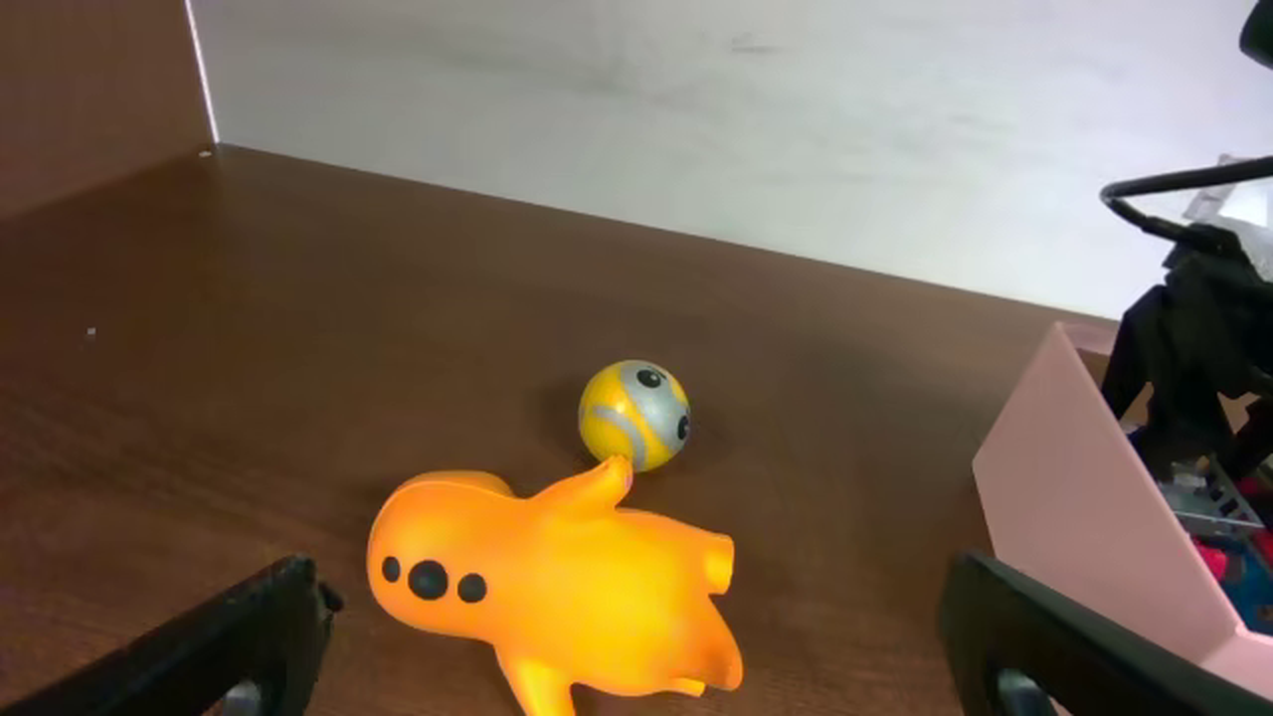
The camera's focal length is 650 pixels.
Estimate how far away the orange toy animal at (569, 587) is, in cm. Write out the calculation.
Real size ~ 12.4 cm
Endpoints: (379, 605), (730, 573)
Size in pixels = sqrt((730 - 379)**2 + (605 - 573)**2) = 352 px
Depth = focal length * real size / size in pixels = 650 * 12.4 / 352 = 22.9 cm
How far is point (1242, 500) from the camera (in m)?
0.266
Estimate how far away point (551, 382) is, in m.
0.398
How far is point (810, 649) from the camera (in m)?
0.269
